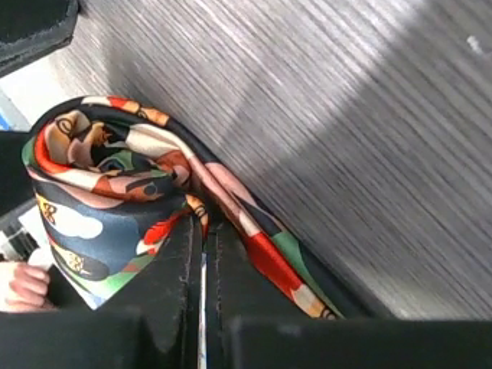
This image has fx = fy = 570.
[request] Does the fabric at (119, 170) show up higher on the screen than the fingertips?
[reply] Yes.
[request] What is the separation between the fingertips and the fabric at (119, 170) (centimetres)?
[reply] 2.9cm, roughly.
